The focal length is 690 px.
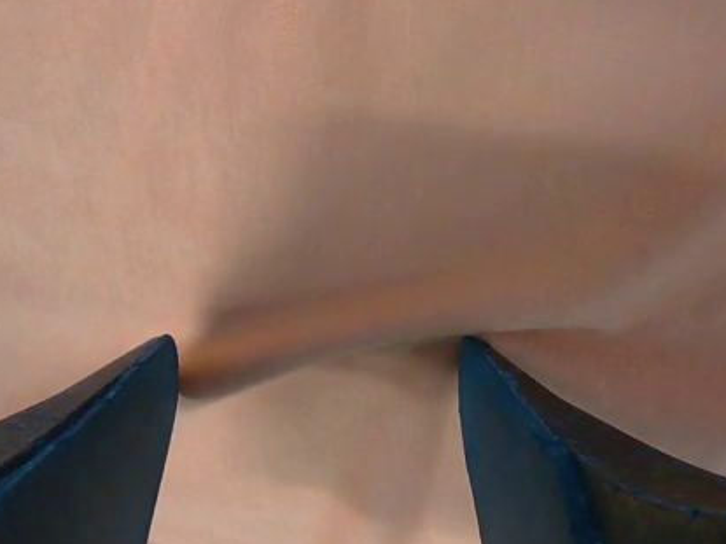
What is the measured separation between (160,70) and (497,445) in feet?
0.308

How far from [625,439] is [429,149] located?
64 mm

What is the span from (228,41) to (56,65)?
0.038 m

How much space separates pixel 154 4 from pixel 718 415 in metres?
0.138

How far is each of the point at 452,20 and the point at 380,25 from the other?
0.042 feet

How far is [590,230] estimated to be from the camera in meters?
0.132

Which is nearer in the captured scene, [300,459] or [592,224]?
[592,224]

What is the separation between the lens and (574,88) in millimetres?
122

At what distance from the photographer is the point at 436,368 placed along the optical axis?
15.2 centimetres

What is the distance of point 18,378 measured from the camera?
17.8 centimetres

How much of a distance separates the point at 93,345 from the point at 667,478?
0.446 ft

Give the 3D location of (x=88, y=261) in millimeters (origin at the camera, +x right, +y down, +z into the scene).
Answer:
(-64, -2, 157)

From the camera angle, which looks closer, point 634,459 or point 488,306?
point 634,459

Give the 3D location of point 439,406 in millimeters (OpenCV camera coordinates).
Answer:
(17, 30, 157)

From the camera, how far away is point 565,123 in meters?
0.125

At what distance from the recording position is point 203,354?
16.2cm

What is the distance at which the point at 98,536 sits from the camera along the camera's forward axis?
102 millimetres

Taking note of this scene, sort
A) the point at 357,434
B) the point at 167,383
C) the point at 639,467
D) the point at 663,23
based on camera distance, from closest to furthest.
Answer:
the point at 639,467, the point at 663,23, the point at 167,383, the point at 357,434

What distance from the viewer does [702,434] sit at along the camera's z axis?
144mm

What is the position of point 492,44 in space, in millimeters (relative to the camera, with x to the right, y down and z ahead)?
(23, -40, 121)

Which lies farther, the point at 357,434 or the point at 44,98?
the point at 357,434

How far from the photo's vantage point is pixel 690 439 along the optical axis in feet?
0.475

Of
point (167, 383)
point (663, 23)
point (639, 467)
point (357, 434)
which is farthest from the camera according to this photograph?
point (357, 434)
